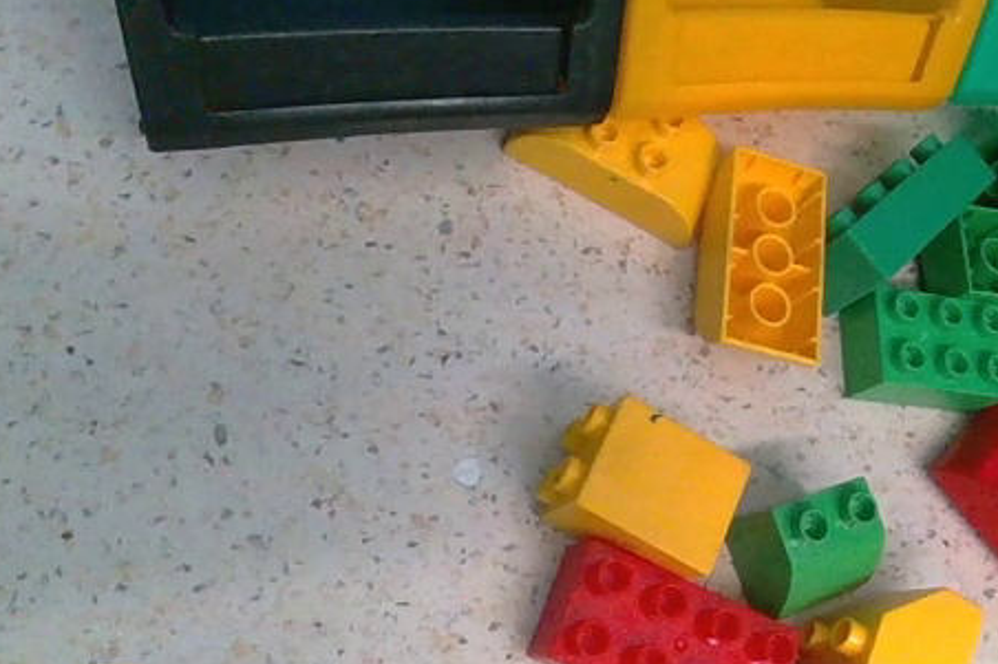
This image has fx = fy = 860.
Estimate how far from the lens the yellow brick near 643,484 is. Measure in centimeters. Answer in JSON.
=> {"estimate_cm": 21.1}
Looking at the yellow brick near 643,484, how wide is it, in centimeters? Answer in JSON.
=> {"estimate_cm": 4.4}
